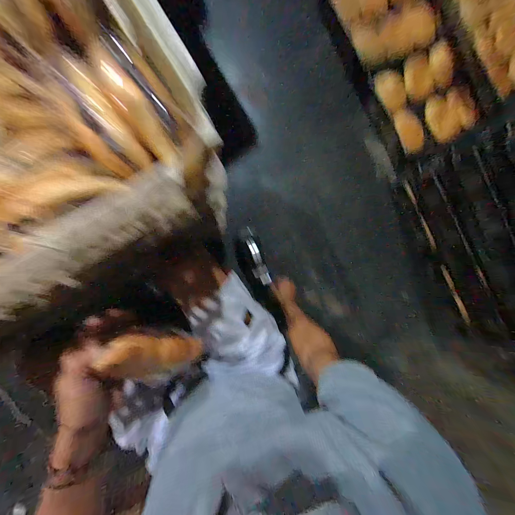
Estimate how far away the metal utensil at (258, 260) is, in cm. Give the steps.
Endpoints: (246, 227), (269, 286)
True size ≈ 21.3 cm
Apparent size = sqrt((269 - 246)^2 + (286 - 227)^2) = 63 px
Focal length ≈ 220 px
Distance from the camera = focal length * true size / apparent size = 220 * 21.3 / 63 = 74.4 cm
